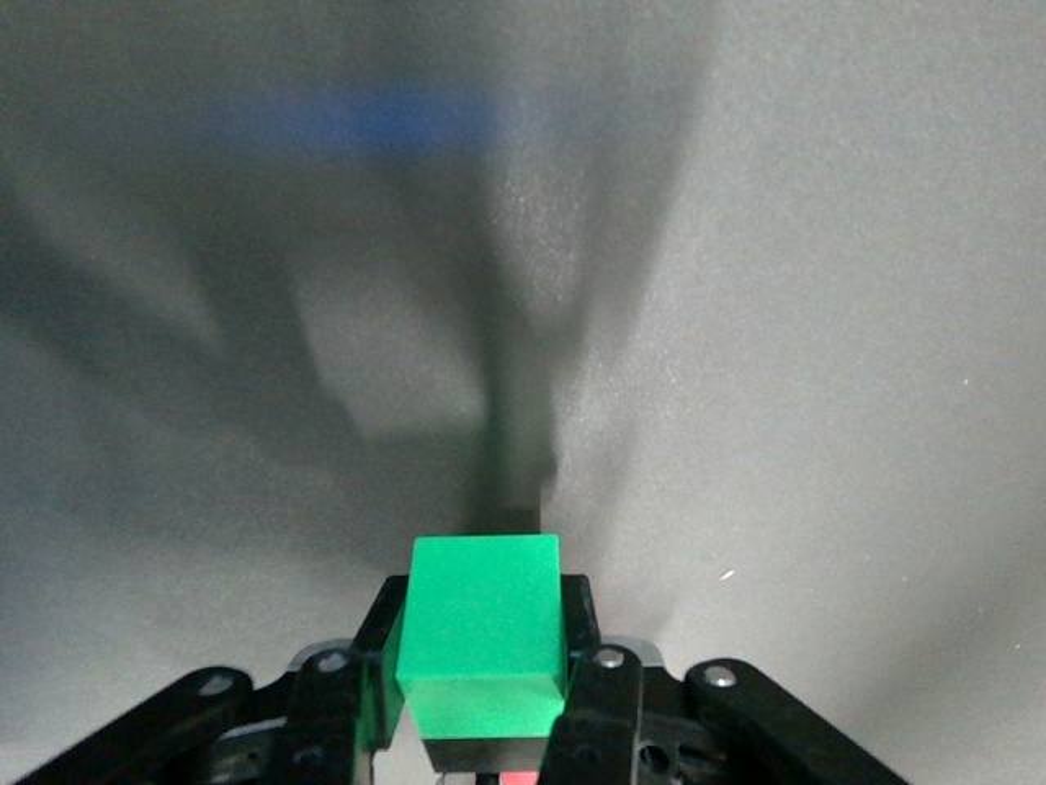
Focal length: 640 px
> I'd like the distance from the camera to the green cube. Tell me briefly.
Somewhere near 12.4 centimeters.
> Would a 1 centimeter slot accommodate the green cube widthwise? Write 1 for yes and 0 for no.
0
